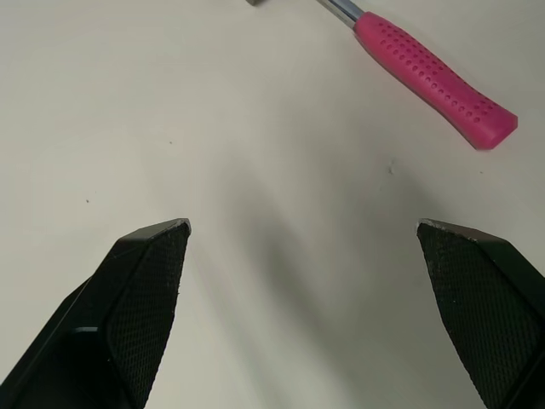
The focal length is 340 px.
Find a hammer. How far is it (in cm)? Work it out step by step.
Position in the image: (485, 123)
Opposite edges: (403, 82), (427, 50)
Span in pixels = √((427 - 403)² + (82 - 50)²) = 40 px
Real span ≈ 2.4 cm
Depth = focal length · real span / span in pixels = 340 · 2.4 / 40 = 20.4 cm
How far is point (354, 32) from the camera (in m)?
0.231
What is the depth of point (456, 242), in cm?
8.1
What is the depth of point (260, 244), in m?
0.197
